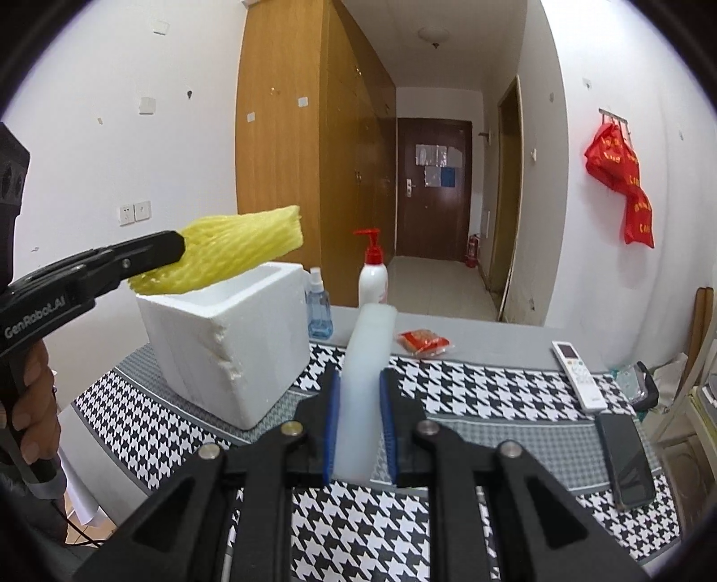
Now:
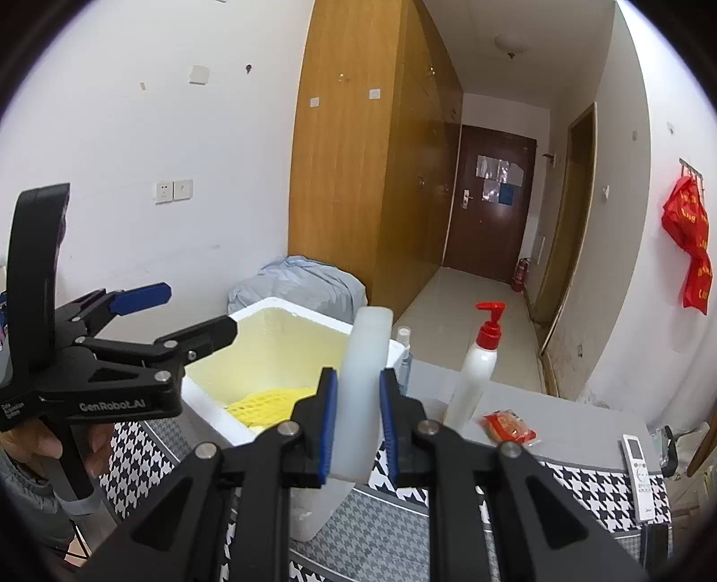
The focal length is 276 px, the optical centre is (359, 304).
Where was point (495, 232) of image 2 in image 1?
[442, 214]
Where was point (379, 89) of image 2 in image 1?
[307, 97]
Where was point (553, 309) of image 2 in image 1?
[505, 275]
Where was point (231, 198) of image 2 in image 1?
[185, 214]
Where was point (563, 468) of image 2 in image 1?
[484, 368]
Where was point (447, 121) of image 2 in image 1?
[381, 117]
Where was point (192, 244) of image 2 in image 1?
hidden
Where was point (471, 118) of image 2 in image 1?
[405, 110]
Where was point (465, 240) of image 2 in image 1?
[414, 227]
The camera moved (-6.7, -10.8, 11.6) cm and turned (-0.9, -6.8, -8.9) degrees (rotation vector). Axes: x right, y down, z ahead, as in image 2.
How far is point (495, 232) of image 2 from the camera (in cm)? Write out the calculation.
Match in image 1: (442, 214)
Lens distortion: too large to triangulate
Depth ≈ 324.8 cm
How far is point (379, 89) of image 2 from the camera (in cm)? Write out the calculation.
Match in image 1: (307, 97)
Lens distortion: too large to triangulate
Depth ≈ 105.3 cm
